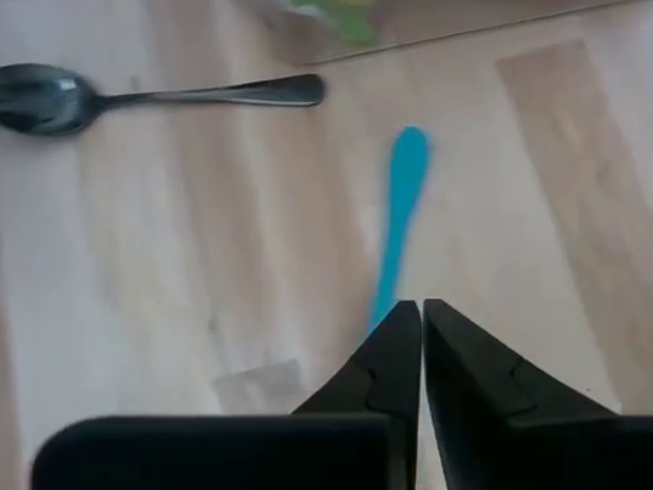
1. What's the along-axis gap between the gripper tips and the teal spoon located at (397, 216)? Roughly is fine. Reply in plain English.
Only counting the approach direction, the teal spoon located at (397, 216) is forward of the fingertip plane by 117 millimeters.
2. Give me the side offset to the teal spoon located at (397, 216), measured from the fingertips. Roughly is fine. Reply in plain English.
The lateral shift required before the jaws line up with the teal spoon located at (397, 216) is 3 millimeters left.
